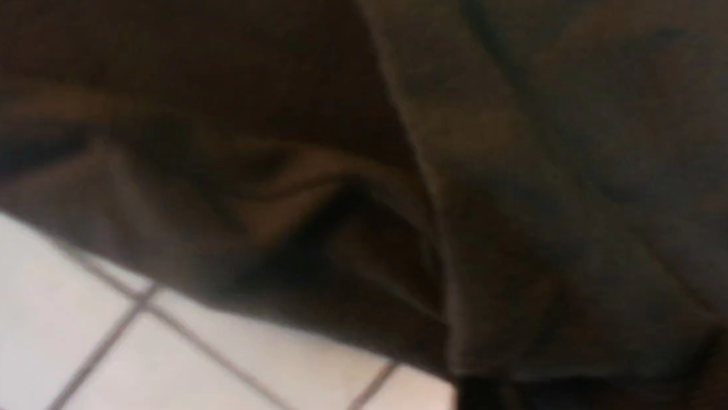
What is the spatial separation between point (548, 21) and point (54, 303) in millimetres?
122

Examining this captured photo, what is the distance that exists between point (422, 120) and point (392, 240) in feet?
0.083

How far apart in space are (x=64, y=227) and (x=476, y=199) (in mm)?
84

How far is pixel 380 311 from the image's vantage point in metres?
0.126

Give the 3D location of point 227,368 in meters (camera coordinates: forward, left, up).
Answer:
(0.139, 0.032, -0.038)

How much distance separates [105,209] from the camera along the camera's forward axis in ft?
0.403

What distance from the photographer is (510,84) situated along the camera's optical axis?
0.377 feet

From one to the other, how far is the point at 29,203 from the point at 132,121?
0.028 meters

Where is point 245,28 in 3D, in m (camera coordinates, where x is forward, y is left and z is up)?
(0.116, 0.023, 0.034)

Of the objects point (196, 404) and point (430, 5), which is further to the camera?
point (196, 404)

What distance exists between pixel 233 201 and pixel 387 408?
0.197 feet

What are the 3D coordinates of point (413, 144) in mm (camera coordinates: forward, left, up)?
(117, -10, 12)

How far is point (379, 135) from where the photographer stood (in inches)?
4.72

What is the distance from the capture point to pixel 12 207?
12.6 centimetres

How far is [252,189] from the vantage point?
12.2 cm

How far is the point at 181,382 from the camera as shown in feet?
0.465

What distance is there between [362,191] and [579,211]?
43 millimetres

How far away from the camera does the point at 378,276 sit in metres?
0.123

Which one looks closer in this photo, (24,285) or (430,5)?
(430,5)

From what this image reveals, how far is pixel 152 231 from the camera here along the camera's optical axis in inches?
4.78
